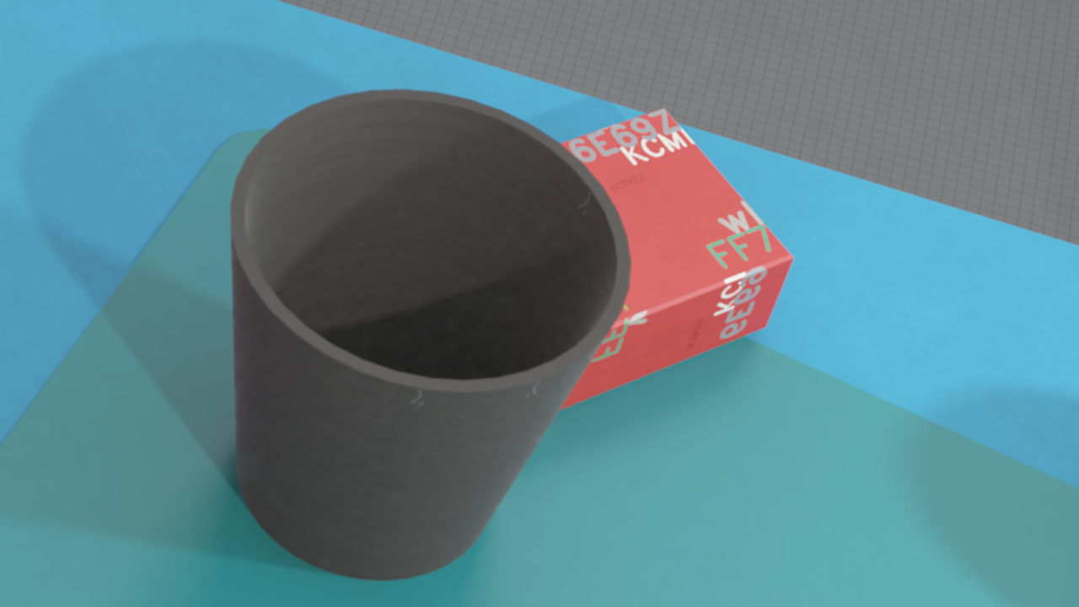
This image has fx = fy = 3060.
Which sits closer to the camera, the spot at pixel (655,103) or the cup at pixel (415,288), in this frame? The cup at pixel (415,288)
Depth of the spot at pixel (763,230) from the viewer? 0.717 m
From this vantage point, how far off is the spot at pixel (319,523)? 0.643 m
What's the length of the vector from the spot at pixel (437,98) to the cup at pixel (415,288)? 0.051 m
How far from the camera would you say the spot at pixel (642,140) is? 0.729 m
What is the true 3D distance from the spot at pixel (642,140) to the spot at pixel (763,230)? 0.037 m
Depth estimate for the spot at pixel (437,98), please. 0.646 m
